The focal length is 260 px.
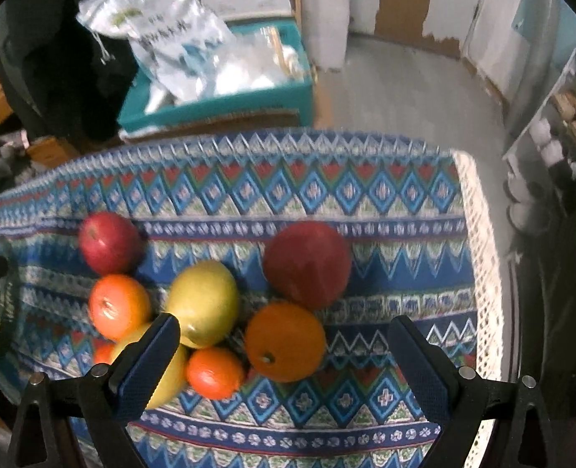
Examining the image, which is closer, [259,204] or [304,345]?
[304,345]

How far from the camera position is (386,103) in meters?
0.848

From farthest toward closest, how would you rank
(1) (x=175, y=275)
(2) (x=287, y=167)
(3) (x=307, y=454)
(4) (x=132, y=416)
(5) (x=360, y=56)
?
(5) (x=360, y=56)
(2) (x=287, y=167)
(1) (x=175, y=275)
(3) (x=307, y=454)
(4) (x=132, y=416)

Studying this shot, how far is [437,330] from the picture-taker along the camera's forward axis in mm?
196

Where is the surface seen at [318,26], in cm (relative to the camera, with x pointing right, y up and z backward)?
(11.7, 77.6, -72.4)

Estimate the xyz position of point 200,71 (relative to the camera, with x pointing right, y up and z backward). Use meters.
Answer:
(-0.158, 0.302, -0.385)

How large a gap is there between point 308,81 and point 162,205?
11.38 inches

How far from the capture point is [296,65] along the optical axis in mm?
352

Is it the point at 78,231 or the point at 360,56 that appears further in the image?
the point at 360,56

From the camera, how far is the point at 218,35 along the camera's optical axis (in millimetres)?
407

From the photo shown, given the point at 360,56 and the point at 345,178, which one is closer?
the point at 345,178

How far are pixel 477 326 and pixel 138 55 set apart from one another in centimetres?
64.4

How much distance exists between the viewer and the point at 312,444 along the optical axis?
17.1 cm

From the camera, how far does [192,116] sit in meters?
0.382

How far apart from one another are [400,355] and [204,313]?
5.51 inches

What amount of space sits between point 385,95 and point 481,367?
99.2 cm

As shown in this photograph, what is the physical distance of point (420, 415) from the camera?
0.168 m

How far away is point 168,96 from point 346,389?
56.1cm

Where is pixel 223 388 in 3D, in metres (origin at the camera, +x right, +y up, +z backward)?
(-0.050, -0.119, -0.168)

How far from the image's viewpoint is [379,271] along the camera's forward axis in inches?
9.18

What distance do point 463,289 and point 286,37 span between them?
594 millimetres

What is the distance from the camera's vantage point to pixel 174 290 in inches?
7.50

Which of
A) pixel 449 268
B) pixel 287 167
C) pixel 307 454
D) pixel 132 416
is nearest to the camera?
pixel 132 416
